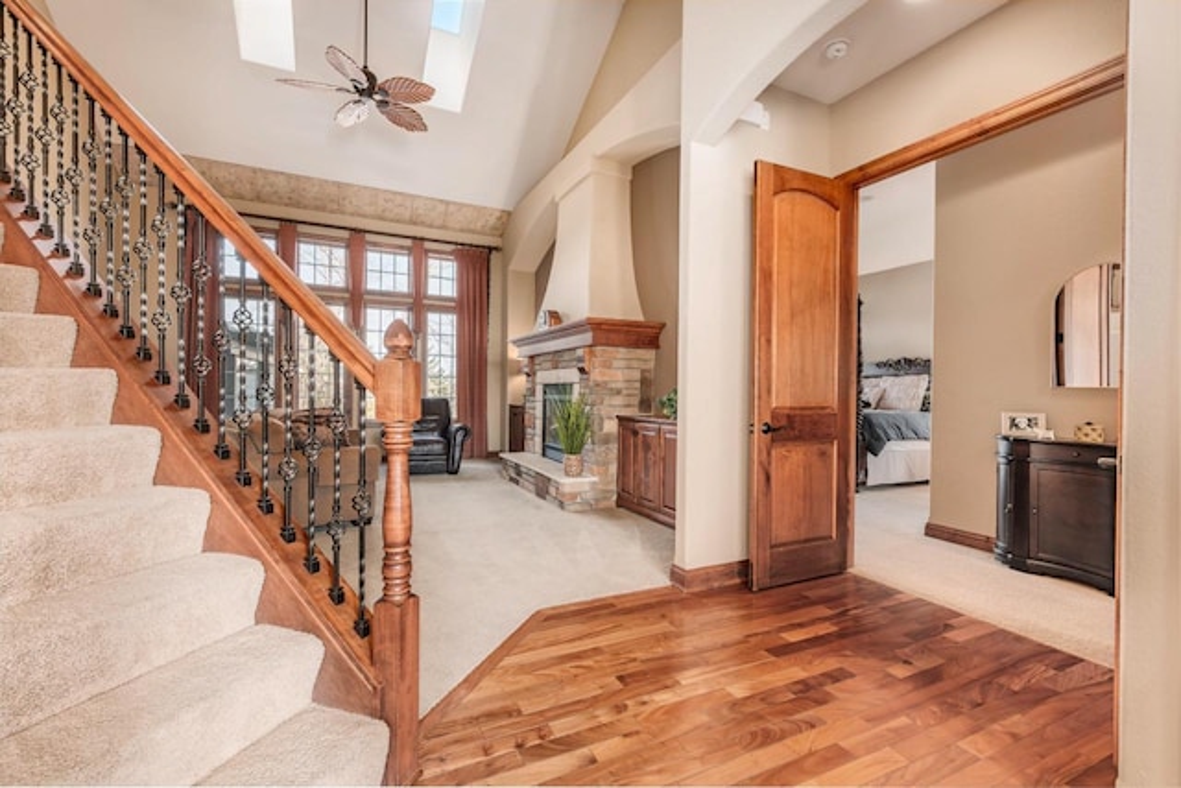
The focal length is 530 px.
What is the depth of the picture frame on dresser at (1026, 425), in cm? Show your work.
Edges: (1001, 430), (1052, 432)
Physical size ≈ 33.0 cm
Apparent size = √((1052 - 1001)² + (432 - 430)²) = 51 px
Distance = focal length × physical size / apparent size = 530 × 33.0 / 51 = 342.9 cm
